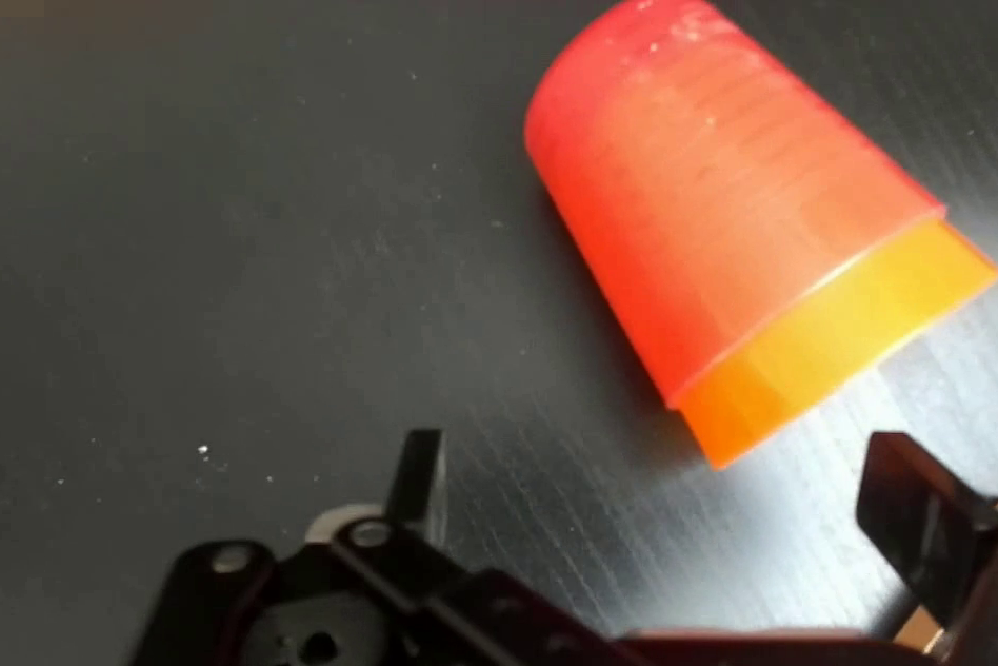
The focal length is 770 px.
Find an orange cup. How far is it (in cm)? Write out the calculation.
Location: (777, 256)
Edge pixels: (599, 284), (842, 118)
Size in pixels = sqrt((842 - 599)**2 + (284 - 118)**2) = 294 px
Physical size ~ 6.7 cm
Depth = focal length * physical size / size in pixels = 770 * 6.7 / 294 = 17.5 cm
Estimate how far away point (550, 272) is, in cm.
23.2
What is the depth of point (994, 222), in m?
0.23
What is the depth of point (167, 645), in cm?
9.1
